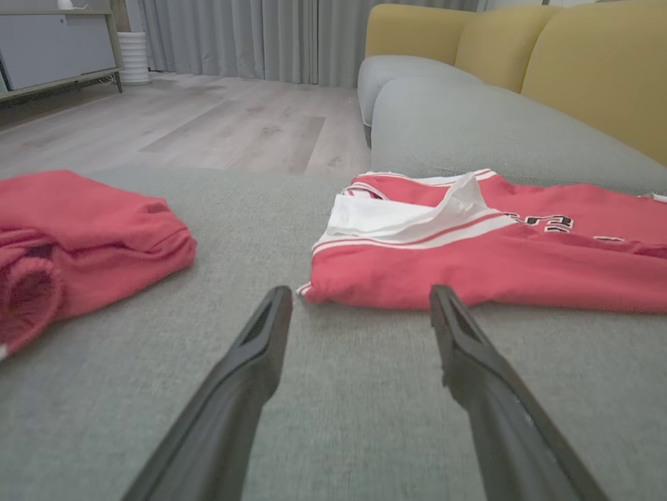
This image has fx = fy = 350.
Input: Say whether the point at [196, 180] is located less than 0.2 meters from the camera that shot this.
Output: no
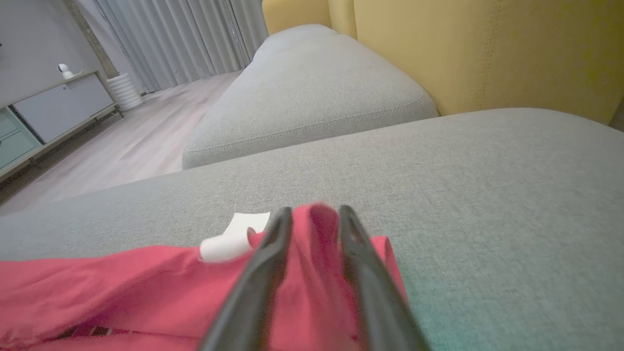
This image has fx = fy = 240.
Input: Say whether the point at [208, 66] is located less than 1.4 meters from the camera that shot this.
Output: no
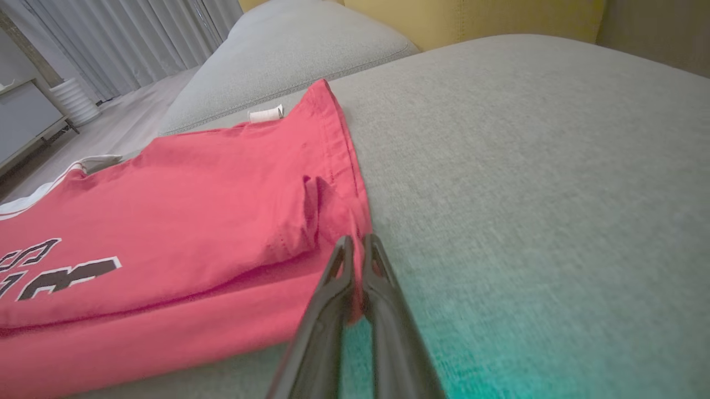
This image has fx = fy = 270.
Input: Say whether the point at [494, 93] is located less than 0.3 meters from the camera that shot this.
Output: yes
